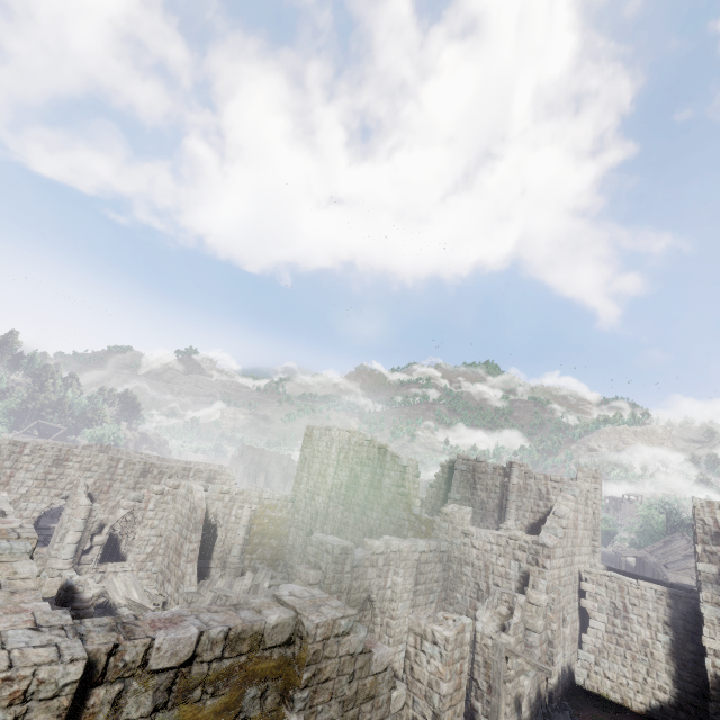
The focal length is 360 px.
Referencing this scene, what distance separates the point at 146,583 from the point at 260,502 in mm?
8233

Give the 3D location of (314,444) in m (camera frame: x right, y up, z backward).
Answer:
(-3.97, -7.40, -31.38)

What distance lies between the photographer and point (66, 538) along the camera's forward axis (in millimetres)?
18719

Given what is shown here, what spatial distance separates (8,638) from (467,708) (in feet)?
50.0

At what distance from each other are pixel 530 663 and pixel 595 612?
1454 centimetres

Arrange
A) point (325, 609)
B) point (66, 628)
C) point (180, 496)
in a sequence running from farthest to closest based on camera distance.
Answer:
point (180, 496)
point (325, 609)
point (66, 628)

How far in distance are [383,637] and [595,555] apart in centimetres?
1629

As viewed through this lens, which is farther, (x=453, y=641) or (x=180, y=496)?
(x=180, y=496)

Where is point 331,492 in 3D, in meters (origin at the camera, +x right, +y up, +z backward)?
(-2.24, -10.34, -28.16)

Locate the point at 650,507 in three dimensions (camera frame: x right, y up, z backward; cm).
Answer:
(4367, -2222, -5406)

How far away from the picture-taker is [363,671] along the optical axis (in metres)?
7.69

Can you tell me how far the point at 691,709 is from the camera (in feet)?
54.3

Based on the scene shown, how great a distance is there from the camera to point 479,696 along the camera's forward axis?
1266 cm

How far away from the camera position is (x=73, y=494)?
63.9 ft

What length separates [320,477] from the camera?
2955 centimetres

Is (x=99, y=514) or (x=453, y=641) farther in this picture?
(x=99, y=514)

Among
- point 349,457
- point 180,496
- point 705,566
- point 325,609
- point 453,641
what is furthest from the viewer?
point 349,457

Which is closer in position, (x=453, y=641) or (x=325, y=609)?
(x=325, y=609)

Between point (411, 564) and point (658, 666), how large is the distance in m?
13.4

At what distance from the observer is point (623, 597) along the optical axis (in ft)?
63.3

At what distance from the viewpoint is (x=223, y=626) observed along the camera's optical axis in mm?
5625

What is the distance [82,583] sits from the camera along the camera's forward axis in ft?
52.9

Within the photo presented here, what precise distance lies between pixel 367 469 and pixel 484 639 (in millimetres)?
14202
